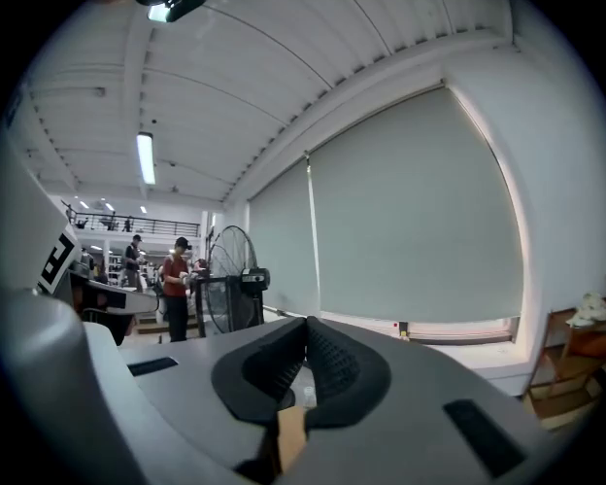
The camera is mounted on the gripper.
### What's the depth of the spot at pixel (229, 127) in this frame (meters)? Reply in plain English.
The distance between the lens and the spot at pixel (229, 127) is 1.66 metres.

### Give the depth of the spot at pixel (317, 258) relative to the camera. Use meters. Reply in plain English.
Relative to the camera, the spot at pixel (317, 258) sits at a depth of 1.73 metres.

### what is distance of the spot at pixel (340, 313) to the camera
Use meters. Reply in plain English.
The spot at pixel (340, 313) sits 1.46 metres from the camera.

### In terms of depth, which comes first from the camera: the spot at pixel (393, 322) or the spot at pixel (238, 224)? Reply in plain English.
The spot at pixel (393, 322) and the spot at pixel (238, 224) differ in depth, and the closer of them is the spot at pixel (393, 322).

### The spot at pixel (340, 313) from the spot at pixel (393, 322), distance (meters)? Reply in plain English.
distance from the spot at pixel (340, 313) to the spot at pixel (393, 322) is roughly 0.55 metres

### Any idea how far the spot at pixel (229, 127) is from the spot at pixel (238, 224) (meters)? Reply in plain English.
From the spot at pixel (229, 127) to the spot at pixel (238, 224) it is 1.92 metres.

### Depth reading at the spot at pixel (379, 232) (meters)? Reply in plain English.
The depth of the spot at pixel (379, 232) is 1.24 metres.

### quick q: the spot at pixel (365, 232) under 3 metres from the cam?
yes

